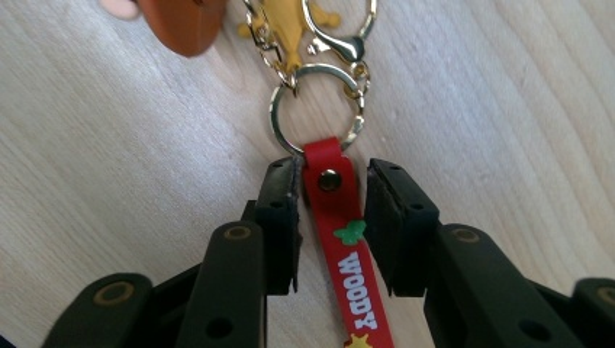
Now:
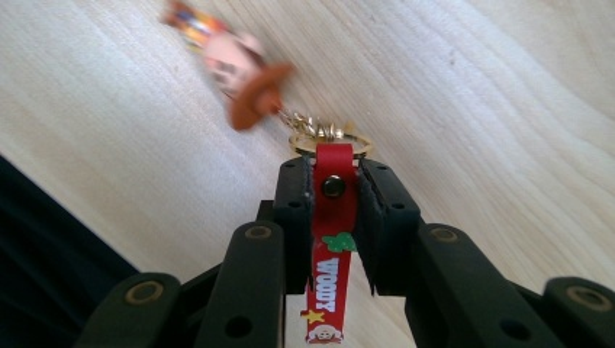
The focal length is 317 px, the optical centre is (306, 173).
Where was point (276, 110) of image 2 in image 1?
moved
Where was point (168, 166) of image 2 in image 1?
[43, 175]
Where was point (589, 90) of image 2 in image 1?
out of view
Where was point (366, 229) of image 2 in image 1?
on the gripper
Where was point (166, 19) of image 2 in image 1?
out of view
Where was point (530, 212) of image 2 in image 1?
hidden
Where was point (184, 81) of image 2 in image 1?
[81, 38]
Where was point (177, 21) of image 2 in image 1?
out of view
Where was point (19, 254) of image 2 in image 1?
out of view
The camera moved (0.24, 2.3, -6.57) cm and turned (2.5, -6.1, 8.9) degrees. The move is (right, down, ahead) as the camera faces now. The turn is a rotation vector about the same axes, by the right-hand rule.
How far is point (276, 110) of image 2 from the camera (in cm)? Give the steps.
In image 1: it moved, so can't triangulate
Depth ≈ 16.0 cm
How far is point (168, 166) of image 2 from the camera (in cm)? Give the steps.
In image 1: (43, 175)
Lens distortion: small
With the camera's turn undone = (43, 175) rotated by (-2.5, 6.1, -8.9) degrees = (99, 223)
Shift in x = 99 − 168 = -69 px
Pixels from centre = 99 − 306 = -207 px
Depth = (focal length × move right − pixels from centre × move ahead) / shift = (317 × 0.24 − (-207) × (-6.57)) / (-69) = (76.08 − 1359.99) / (-69) = -1283.91 / (-69) = 18.6 cm
